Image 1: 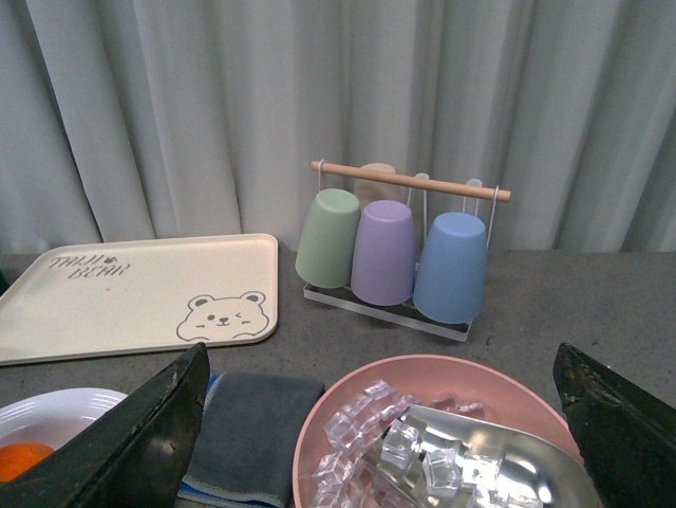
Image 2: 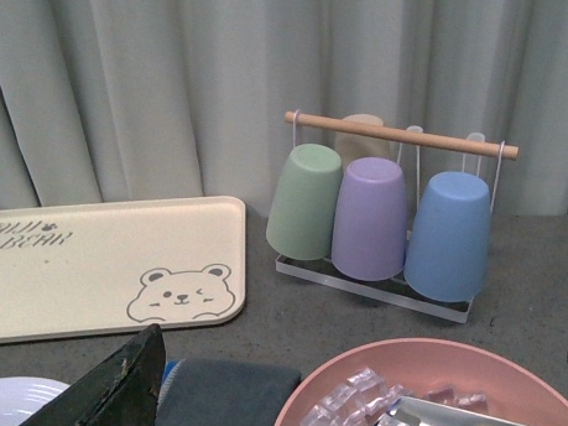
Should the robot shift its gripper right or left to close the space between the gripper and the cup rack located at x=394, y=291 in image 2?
right
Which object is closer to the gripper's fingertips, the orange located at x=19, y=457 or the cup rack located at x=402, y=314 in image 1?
the orange
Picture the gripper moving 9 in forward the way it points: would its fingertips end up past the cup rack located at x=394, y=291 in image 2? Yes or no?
no
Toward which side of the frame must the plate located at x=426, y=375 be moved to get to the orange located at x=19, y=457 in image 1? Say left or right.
left
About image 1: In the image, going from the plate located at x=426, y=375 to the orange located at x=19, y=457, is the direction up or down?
down
